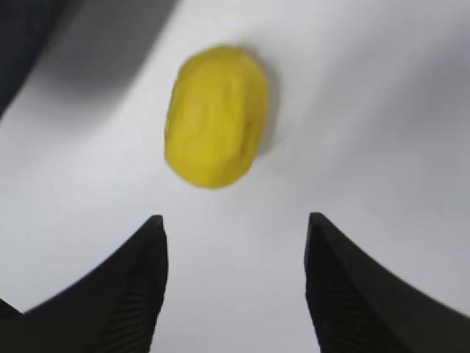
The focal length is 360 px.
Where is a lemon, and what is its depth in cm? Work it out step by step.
Position in the image: (217, 116)
Endpoints: (169, 106), (266, 128)
Size in pixels = √((266 − 169)² + (128 − 106)²) = 99 px
Real size ≈ 5.0 cm
Distance from the camera = focal length × real size / size in pixels = 360 × 5.0 / 99 = 18.2 cm
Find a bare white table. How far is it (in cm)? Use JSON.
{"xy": [381, 132], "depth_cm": 19.1}
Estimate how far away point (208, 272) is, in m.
0.243
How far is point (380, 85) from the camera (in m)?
0.185
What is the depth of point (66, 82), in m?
0.222
